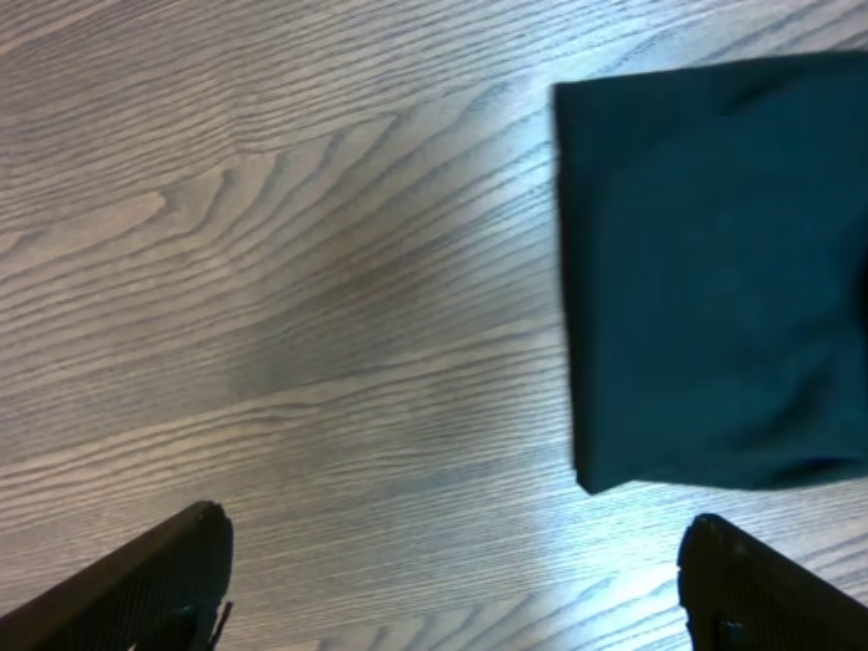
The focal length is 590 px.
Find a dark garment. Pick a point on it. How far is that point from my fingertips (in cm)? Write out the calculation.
Where the fingertips would meet: at (453, 534), depth ≈ 9.5 cm
Dark garment: at (796, 190), depth ≈ 28.9 cm
Forward = object depth - fingertip depth = 28.9 - 9.5 = 19.4 cm
Right of the fingertips ≈ 16.8 cm
Down from the fingertips ≈ -10.1 cm
Straight-line distance = sqrt(forward^2 + right^2 + down^2) = sqrt(19.4^2 + 16.8^2 + (-10.1)^2) = 27.6 cm
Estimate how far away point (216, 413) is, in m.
0.334
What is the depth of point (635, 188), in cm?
29.3
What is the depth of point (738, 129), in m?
0.284
